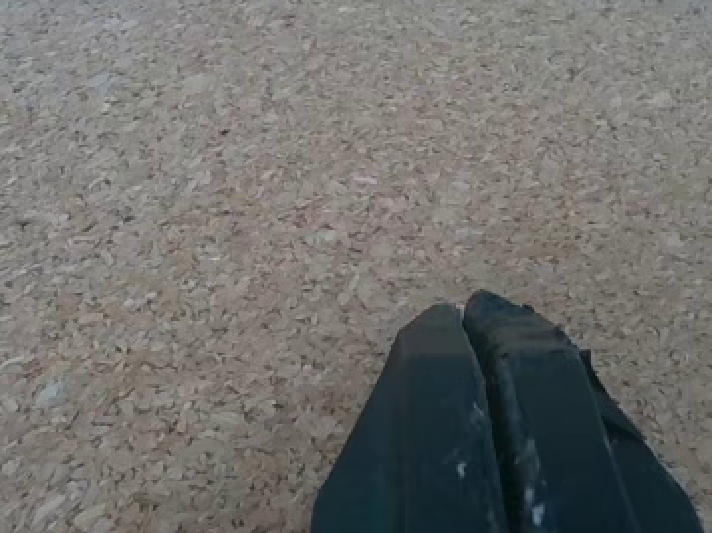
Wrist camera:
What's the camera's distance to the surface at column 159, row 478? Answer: 98 millimeters
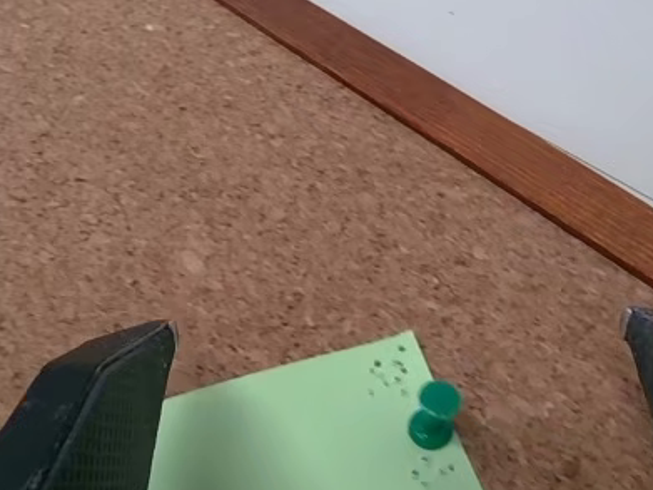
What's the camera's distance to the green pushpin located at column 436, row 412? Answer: 99 millimeters
